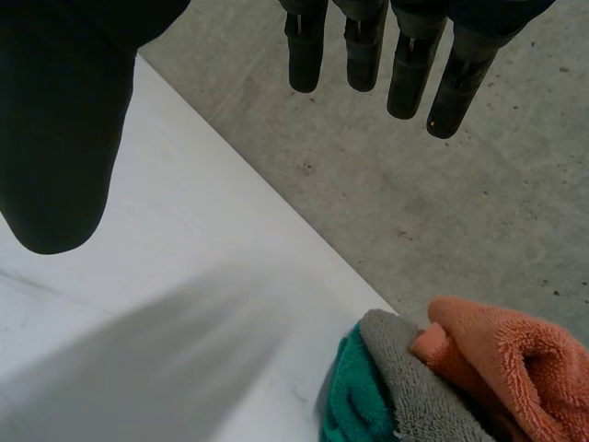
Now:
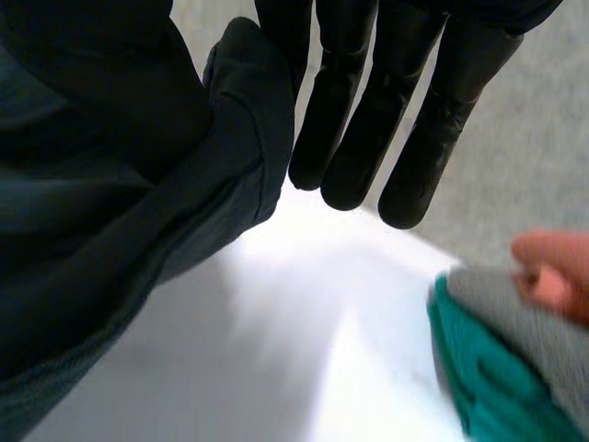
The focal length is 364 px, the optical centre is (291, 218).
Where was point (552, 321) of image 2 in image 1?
[421, 369]
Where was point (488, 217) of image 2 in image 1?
[436, 281]
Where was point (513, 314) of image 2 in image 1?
[394, 356]
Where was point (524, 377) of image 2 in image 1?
[381, 413]
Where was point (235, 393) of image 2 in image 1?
[105, 345]
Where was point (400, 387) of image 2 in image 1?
[274, 395]
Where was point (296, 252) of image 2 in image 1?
[233, 254]
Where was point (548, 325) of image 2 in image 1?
[416, 371]
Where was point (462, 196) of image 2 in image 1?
[417, 254]
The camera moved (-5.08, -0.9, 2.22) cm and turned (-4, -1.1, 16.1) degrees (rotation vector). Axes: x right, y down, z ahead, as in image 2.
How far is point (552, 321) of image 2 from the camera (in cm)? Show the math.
Match in image 1: (421, 369)
Lens distortion: small
Without the rotation = (421, 369) rotated by (4, 1.1, -16.1) degrees = (459, 300)
Parallax in x = 459 - 552 = -93 px
Pixels from centre = 459 - 291 = 168 px
Depth = (focal length × move right - pixels from centre × move ahead) / parallax = (364 × (-5.08) - 168 × 2.22) / (-93) = (-1849.12 - 372.96) / (-93) = -2222.08 / (-93) = 23.9 cm
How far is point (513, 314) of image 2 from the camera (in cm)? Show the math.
Match in image 1: (394, 356)
Lens distortion: small
Without the rotation = (394, 356) rotated by (4, 1.1, -16.1) degrees = (430, 295)
Parallax in x = 430 - 513 = -83 px
Pixels from centre = 430 - 291 = 139 px
Depth = (focal length × move right - pixels from centre × move ahead) / parallax = (364 × (-5.08) - 139 × 2.22) / (-83) = (-1849.12 - 308.58) / (-83) = -2157.7 / (-83) = 26.0 cm
